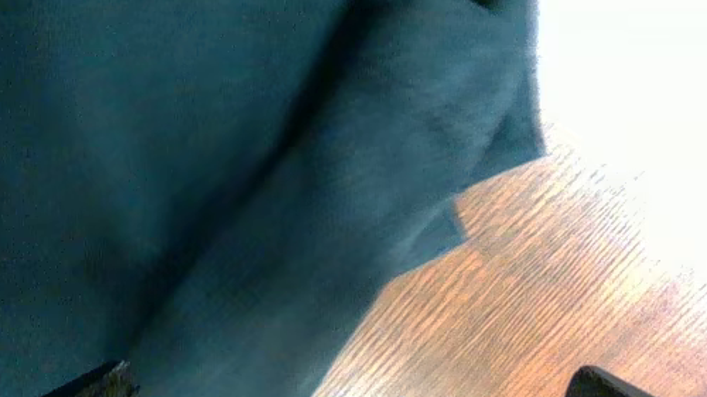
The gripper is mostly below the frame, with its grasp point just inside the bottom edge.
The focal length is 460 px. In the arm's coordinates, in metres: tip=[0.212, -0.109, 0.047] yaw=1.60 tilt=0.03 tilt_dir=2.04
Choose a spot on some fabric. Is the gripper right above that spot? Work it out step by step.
Fabric: at (202, 136)
Where the gripper would land: (347, 279)
Offset right in the picture ~ -0.041 m
Offset up in the picture ~ 0.038 m
Picture right, in the arm's axes = (cos(yaw), sin(yaw)) = (cos(1.60), sin(1.60)) = (-0.029, 1.000)
Picture up, in the arm's axes = (-sin(yaw), cos(yaw)) = (-1.000, -0.029)
Move = offset right * picture right + offset up * picture up = -0.041 * (-0.029, 1.000) + 0.038 * (-1.000, -0.029) = (-0.037, -0.042) m
New position = tip + move = (0.212, -0.109) + (-0.037, -0.042) = (0.175, -0.151) m
Distance to move = sqrt((-0.037)**2 + (-0.042)**2) = 0.056 m
Lined up (within 0.02 m)? 0.056 >= 0.02, so no
